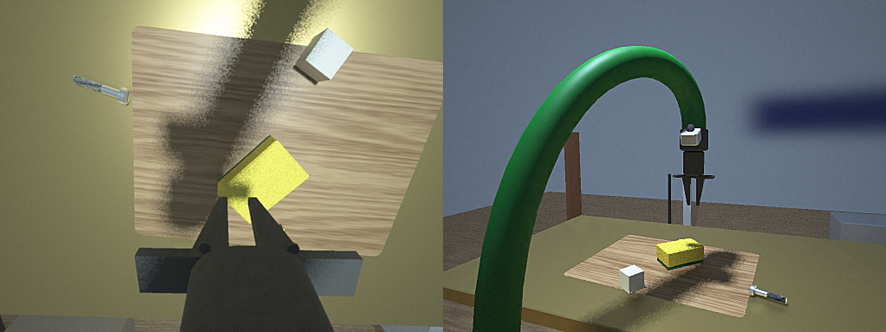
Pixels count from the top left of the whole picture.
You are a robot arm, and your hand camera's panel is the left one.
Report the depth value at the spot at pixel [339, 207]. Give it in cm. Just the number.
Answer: 32
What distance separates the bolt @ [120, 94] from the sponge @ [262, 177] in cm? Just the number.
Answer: 19
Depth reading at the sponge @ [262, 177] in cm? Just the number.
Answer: 26
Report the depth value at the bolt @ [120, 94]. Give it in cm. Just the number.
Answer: 25
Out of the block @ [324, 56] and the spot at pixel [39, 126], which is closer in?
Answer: block @ [324, 56]
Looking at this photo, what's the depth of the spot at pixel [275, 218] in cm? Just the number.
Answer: 32
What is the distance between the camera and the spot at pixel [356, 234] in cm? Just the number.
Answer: 33
